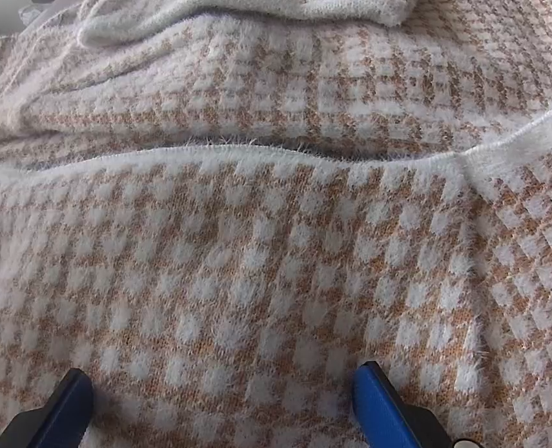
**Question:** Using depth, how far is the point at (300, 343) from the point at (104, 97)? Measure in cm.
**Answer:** Looks like 14.9 centimetres.

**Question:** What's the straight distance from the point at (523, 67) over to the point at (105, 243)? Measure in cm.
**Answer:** Around 22.0 centimetres, point to point.

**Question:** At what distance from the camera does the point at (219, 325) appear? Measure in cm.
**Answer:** It's about 11.2 centimetres away.

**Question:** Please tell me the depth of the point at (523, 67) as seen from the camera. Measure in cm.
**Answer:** Looks like 17.2 centimetres.

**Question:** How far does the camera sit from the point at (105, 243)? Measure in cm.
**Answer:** Close to 13.0 centimetres.

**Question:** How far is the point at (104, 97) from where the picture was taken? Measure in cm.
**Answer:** The depth is 17.8 centimetres.

